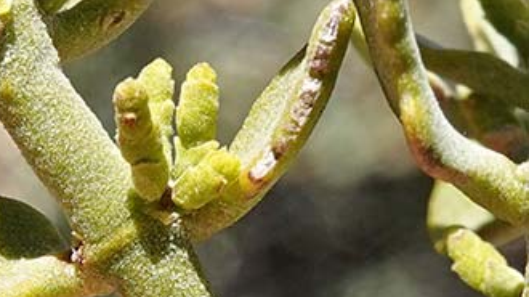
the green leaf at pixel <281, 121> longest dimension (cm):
1.6
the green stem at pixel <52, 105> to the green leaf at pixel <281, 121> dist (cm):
1.4
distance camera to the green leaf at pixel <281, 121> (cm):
11.9
